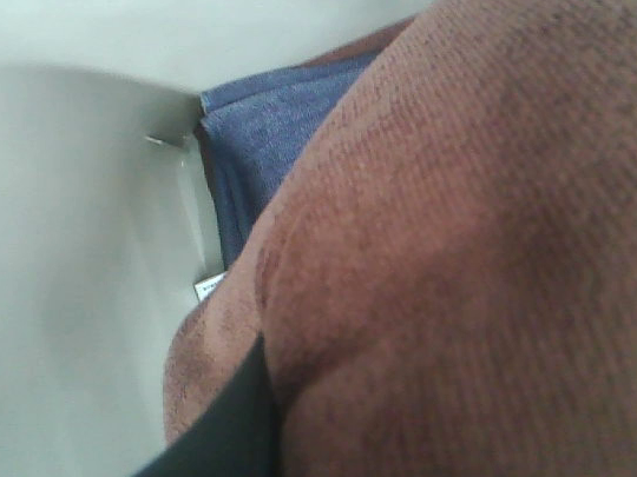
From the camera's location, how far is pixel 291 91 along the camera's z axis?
33.0cm

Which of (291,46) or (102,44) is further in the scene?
(291,46)

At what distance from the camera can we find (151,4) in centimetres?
23.2

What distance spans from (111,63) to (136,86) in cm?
2.5

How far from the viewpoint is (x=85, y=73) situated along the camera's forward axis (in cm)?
26.0

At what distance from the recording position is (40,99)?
245 millimetres

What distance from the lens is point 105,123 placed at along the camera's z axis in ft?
0.949

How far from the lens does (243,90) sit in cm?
33.0

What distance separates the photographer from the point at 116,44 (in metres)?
0.252

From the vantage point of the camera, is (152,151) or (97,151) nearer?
(97,151)

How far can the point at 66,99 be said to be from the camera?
0.258m

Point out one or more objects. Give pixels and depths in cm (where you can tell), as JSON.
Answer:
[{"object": "blue towel", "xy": [263, 141], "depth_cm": 33.6}, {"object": "folded towel", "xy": [474, 246]}]

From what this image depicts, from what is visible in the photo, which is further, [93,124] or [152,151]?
[152,151]

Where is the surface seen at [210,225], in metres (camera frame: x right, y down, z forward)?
(-0.066, -0.008, 0.359)

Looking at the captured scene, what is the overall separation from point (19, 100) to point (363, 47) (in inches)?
7.11

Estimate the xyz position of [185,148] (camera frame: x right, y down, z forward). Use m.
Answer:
(-0.083, -0.056, 0.364)

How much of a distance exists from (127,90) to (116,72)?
0.016 m

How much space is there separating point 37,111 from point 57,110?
1.2 cm
